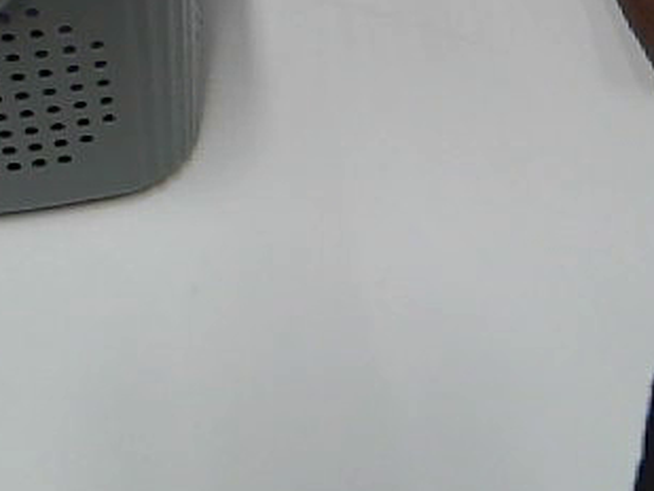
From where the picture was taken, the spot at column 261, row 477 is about 370 mm away.
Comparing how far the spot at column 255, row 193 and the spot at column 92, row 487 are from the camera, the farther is the spot at column 255, row 193.
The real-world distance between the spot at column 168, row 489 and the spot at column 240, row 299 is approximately 80 mm.
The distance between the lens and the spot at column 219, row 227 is 429 mm.
